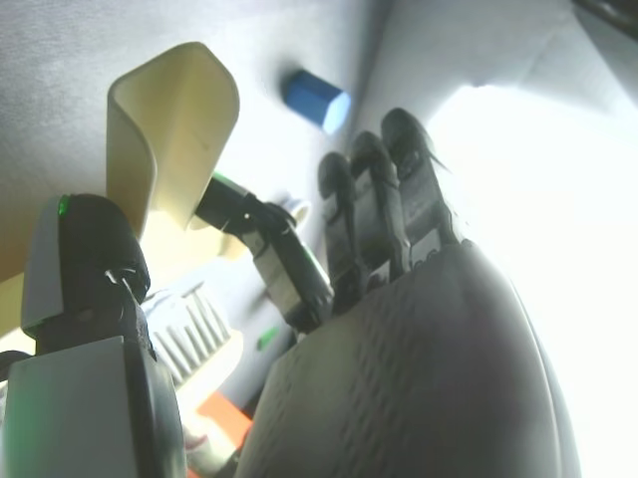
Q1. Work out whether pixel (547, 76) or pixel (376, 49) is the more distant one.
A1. Pixel (376, 49).

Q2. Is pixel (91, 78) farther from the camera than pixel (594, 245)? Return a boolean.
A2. False

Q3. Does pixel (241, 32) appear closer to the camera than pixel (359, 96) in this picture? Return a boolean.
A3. True

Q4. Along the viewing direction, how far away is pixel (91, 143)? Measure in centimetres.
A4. About 13.3 cm.

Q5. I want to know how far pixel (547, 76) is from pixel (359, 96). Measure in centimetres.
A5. About 16.2 cm.

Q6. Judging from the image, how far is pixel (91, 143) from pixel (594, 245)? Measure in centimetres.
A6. About 37.1 cm.

